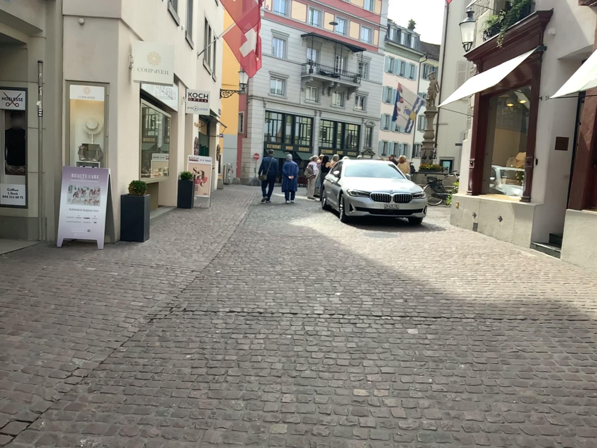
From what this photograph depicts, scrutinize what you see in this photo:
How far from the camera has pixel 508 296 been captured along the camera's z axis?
16.4 ft

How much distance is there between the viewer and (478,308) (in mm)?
4559

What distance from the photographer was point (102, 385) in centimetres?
301

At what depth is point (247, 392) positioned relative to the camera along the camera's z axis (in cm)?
293

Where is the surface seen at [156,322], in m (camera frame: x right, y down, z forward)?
(-1.14, 0.81, 4.14)

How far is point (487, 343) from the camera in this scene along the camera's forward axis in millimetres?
3676

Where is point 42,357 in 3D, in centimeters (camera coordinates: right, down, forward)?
(-169, 89, 337)

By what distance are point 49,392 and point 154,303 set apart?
175cm

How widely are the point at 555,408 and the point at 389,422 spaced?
0.95 metres

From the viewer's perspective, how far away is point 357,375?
314 centimetres

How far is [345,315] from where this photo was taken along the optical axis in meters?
4.34

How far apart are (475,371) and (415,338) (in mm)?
636

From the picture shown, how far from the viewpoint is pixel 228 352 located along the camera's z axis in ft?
11.5

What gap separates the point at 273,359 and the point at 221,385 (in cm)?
48

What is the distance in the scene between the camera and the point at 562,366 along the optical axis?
3.30 metres

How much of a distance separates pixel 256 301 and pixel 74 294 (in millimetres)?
1748

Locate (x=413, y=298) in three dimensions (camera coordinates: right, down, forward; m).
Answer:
(1.15, 0.72, 4.85)
